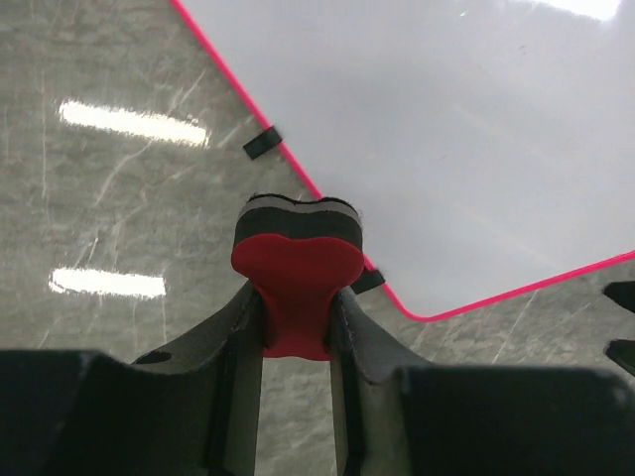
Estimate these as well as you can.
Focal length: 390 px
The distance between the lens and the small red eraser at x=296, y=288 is 4.9 inches.
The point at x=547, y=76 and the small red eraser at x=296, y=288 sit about 8.3 inches from each other.
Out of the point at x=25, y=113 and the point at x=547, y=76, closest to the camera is the point at x=547, y=76.
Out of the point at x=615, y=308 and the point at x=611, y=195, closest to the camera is the point at x=611, y=195.
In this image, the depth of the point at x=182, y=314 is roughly 12.9 inches.
